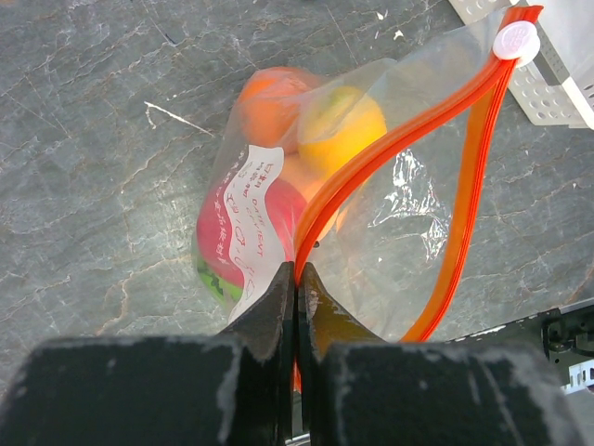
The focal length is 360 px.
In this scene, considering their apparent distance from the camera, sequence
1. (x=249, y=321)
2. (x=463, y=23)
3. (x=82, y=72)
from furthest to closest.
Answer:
(x=463, y=23), (x=82, y=72), (x=249, y=321)

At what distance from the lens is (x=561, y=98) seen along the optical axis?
32.7 centimetres

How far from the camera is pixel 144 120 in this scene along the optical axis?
1.099 feet

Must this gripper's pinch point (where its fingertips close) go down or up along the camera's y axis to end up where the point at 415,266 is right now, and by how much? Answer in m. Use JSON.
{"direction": "down", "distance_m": 0.031}

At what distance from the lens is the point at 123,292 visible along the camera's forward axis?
361 mm

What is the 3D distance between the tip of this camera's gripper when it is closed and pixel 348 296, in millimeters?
267

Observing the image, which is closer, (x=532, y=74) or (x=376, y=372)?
(x=376, y=372)

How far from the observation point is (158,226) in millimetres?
354

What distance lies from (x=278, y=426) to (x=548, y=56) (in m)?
0.36

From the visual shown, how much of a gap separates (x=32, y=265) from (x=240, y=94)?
256mm

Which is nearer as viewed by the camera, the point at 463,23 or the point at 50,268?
the point at 50,268

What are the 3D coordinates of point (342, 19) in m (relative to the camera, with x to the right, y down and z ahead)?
(0.039, -0.196, 0.348)

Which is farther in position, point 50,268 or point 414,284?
point 414,284

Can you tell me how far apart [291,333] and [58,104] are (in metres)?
0.35

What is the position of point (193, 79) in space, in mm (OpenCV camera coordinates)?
(-102, -133, 335)

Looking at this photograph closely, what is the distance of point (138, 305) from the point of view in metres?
0.36

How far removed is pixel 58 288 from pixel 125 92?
199mm

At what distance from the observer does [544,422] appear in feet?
0.10

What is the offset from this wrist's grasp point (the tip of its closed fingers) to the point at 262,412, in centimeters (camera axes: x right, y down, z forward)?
(-0.4, 0.9, -9.6)

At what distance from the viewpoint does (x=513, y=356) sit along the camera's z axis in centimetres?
3.3

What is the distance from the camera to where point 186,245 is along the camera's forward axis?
36.2 cm

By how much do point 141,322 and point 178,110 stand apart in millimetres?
216

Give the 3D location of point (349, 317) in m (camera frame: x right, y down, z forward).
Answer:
(0.012, 0.024, 0.090)

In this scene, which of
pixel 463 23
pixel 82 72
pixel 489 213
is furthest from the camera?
pixel 489 213

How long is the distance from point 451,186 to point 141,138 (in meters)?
0.33

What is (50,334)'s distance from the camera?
0.36m

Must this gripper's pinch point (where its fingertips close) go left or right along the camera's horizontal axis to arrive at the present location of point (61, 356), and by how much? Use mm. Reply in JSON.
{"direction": "left", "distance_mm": 20}
